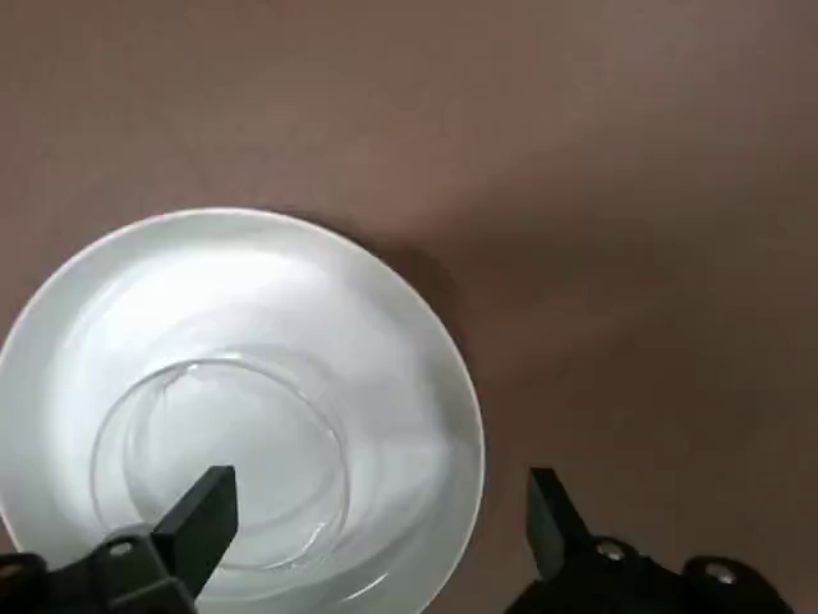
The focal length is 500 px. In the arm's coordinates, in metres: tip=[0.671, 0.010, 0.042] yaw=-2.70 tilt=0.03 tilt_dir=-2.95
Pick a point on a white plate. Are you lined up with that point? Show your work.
White plate: at (183, 284)
Where the gripper would land: (388, 431)
Gap right in the picture ~ -0.074 m
Gap up in the picture ~ 0.058 m
Picture right, in the arm's axes = (cos(yaw), sin(yaw)) = (cos(-2.70), sin(-2.70)) = (-0.904, -0.427)
Picture up, in the arm's axes = (-sin(yaw), cos(yaw)) = (0.427, -0.904)
Move = gap right * picture right + gap up * picture up = -0.074 * (-0.904, -0.427) + 0.058 * (0.427, -0.904) = (0.092, -0.021) m
Target = tip + move = (0.671, 0.010) + (0.092, -0.021) = (0.763, -0.011) m
Length of the move = sqrt(0.092**2 + (-0.021)**2) = 0.094 m
Lined up (within 0.02 m)? 0.094 >= 0.02, so no
